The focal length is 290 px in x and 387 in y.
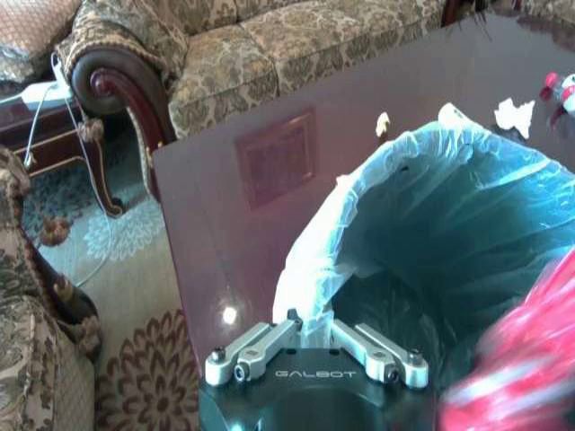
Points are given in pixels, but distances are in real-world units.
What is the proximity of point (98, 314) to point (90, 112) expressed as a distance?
0.641 meters

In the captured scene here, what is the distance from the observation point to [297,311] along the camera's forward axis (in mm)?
160

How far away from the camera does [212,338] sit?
22.39 inches

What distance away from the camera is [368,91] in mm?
1057

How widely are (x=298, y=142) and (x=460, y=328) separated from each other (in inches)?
28.06

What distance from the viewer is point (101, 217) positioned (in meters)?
1.564

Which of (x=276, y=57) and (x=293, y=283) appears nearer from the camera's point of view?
(x=293, y=283)

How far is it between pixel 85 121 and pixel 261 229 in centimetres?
99.4

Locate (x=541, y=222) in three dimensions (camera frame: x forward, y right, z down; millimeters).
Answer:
(207, 178, 2)

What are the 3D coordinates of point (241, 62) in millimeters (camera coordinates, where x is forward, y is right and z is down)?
(1410, -245, -566)

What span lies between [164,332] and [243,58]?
3.303ft

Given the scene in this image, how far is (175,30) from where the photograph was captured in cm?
146.7

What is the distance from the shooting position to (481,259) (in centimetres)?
24.2

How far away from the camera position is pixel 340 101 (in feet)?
3.397

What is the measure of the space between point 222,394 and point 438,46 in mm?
1415

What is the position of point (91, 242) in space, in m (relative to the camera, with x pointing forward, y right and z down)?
(1.468, -1.019, 0.095)

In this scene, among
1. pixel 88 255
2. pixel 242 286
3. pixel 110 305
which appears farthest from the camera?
pixel 88 255

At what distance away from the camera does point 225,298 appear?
619 mm

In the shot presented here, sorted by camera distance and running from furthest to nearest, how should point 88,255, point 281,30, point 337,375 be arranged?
1. point 281,30
2. point 88,255
3. point 337,375

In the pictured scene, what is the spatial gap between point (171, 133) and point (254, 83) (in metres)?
0.432

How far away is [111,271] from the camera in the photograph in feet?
4.440

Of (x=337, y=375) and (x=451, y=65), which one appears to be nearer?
(x=337, y=375)

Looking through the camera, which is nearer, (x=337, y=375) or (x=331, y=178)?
(x=337, y=375)
